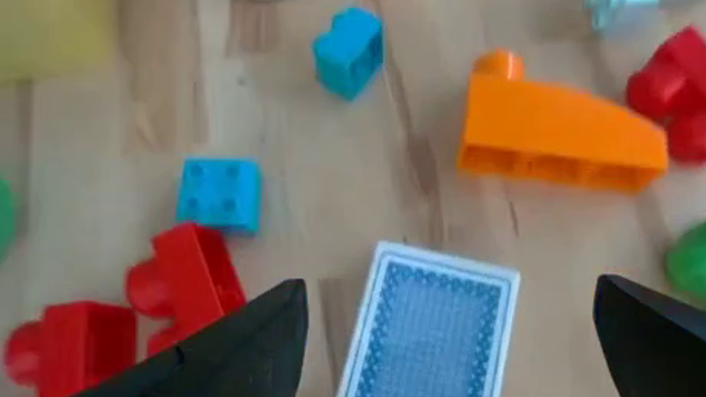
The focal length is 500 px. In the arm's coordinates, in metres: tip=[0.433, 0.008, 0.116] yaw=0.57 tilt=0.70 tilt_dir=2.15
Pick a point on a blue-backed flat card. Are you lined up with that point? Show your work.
Blue-backed flat card: at (426, 362)
Where the gripper would land if lowered vertically: (442, 351)
Offset right in the picture ≈ -0.006 m
Offset up in the picture ≈ -0.004 m
Picture right, in the arm's axes = (cos(yaw), sin(yaw)) = (cos(0.57), sin(0.57)) = (0.842, 0.540)
Picture up, in the arm's axes = (-sin(yaw), cos(yaw)) = (-0.540, 0.842)
Move = offset right · picture right + offset up · picture up = -0.006 · (0.842, 0.540) + (-0.004) · (-0.540, 0.842) = (-0.003, -0.007) m
Target = tip + move = (0.433, 0.008) + (-0.003, -0.007) = (0.430, 0.001) m
Length of the move = √((-0.003)² + (-0.007)²) = 0.008 m
Lined up (within 0.02 m)? 0.008 < 0.02, so yes
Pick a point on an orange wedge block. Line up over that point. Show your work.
Orange wedge block: at (560, 137)
Where the gripper would land if lowered vertically: (442, 351)
Offset right in the picture ≈ 0.055 m
Offset up in the picture ≈ 0.094 m
Picture right, in the arm's axes = (cos(yaw), sin(yaw)) = (cos(0.57), sin(0.57)) = (0.842, 0.540)
Picture up, in the arm's axes = (-sin(yaw), cos(yaw)) = (-0.540, 0.842)
Move = offset right · picture right + offset up · picture up = 0.055 · (0.842, 0.540) + 0.094 · (-0.540, 0.842) = (-0.004, 0.109) m
Target = tip + move = (0.433, 0.008) + (-0.004, 0.109) = (0.429, 0.117) m
Length of the move = √((-0.004)² + 0.109²) = 0.109 m
Lined up to begin with (within 0.02 m)? 0.109 ≥ 0.02, so no
